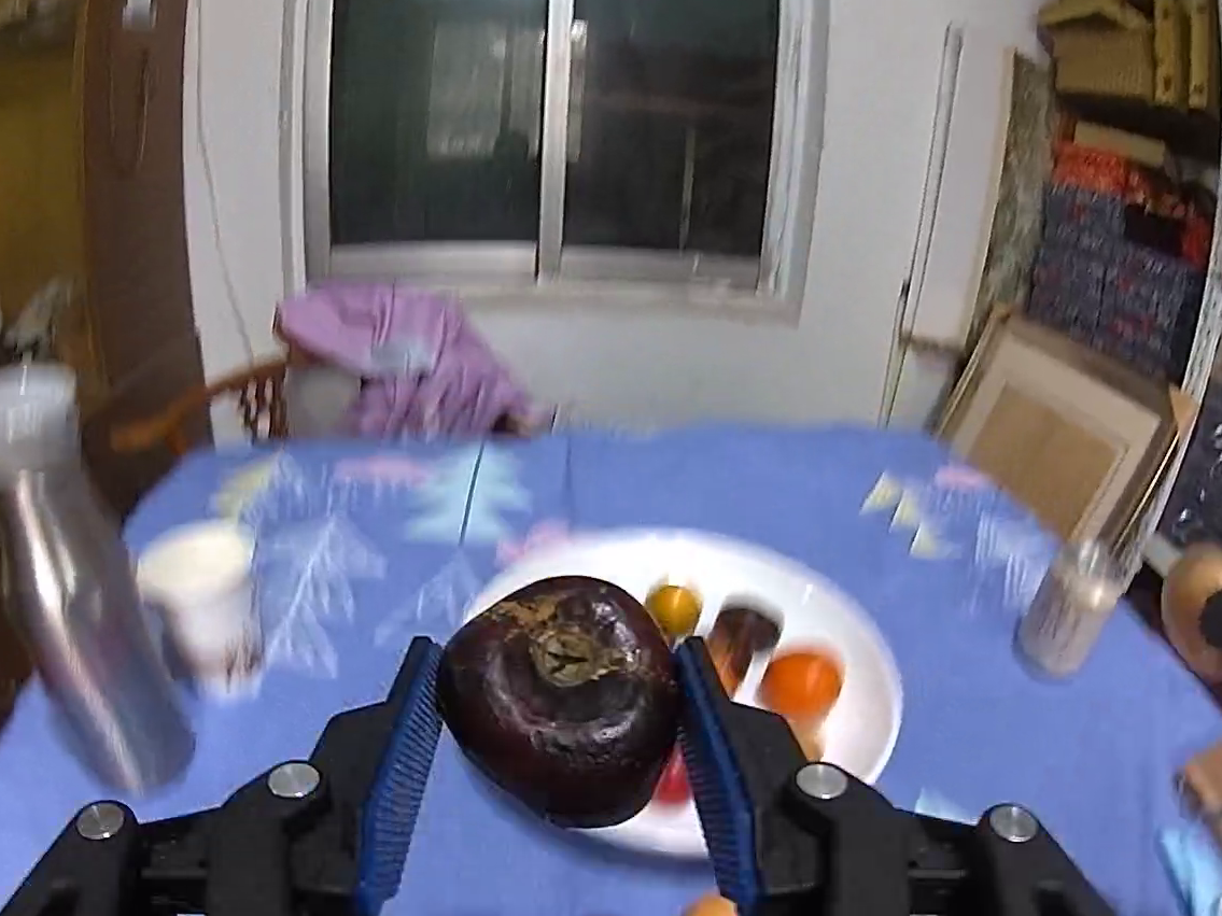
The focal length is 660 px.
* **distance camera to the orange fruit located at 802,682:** 34 cm.
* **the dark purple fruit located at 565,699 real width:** 4 cm.
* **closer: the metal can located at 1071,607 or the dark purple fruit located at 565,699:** The dark purple fruit.
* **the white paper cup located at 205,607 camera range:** 33 cm.
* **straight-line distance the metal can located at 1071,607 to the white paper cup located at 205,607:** 56 cm.
